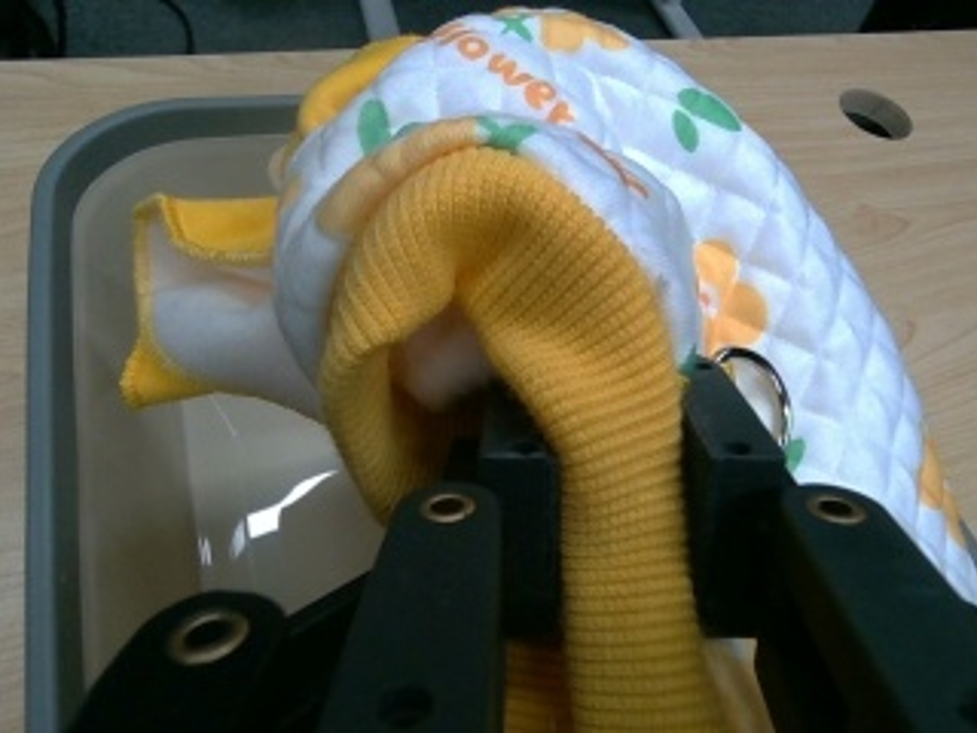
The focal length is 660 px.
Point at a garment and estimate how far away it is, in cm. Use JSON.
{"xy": [535, 193], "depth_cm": 7.5}
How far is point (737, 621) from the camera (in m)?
0.08
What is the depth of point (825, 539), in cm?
6.6
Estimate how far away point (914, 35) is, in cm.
48.5
